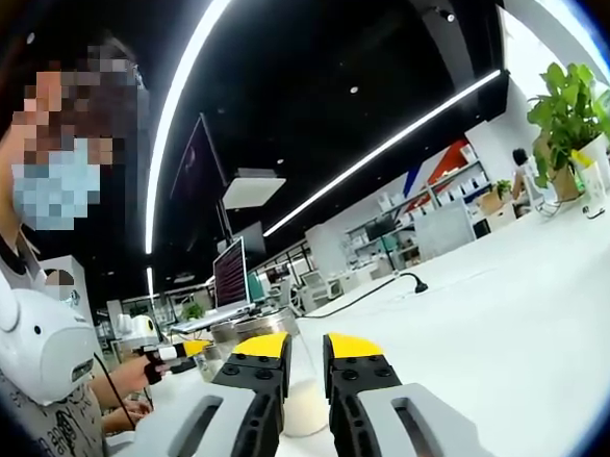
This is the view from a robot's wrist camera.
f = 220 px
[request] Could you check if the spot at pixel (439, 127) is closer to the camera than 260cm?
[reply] No
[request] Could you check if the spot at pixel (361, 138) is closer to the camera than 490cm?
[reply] Yes
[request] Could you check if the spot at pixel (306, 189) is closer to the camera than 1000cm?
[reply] Yes
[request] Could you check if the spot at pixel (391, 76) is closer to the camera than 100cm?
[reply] No
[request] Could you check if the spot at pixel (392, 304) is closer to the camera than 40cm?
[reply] No
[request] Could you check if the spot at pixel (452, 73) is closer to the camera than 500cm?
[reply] Yes
